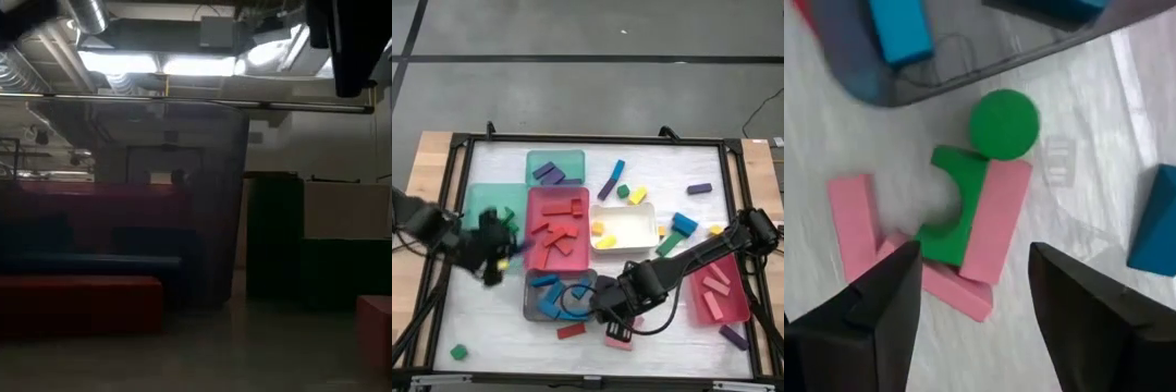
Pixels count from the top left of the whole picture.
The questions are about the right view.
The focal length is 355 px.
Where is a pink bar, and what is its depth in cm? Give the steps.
Location: (995, 220)
Endpoints: (975, 215), (1016, 226)
Apparent span = sqrt((1016 - 975)^2 + (226 - 215)^2) = 42 px
Real span: about 2.4 cm
Depth = focal length * real span / apparent span = 355 * 2.4 / 42 = 20.3 cm
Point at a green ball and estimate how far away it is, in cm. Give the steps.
Location: (1004, 121)
Endpoints: (969, 124), (1039, 124)
Apparent span = 1039 - 969 = 70 px
Real span: about 2.8 cm
Depth = focal length * real span / apparent span = 355 * 2.8 / 70 = 14.2 cm
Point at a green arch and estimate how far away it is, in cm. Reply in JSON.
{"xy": [975, 194], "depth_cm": 19.4}
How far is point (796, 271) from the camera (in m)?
0.244
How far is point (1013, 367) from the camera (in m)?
0.240
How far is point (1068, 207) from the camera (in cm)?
21.2
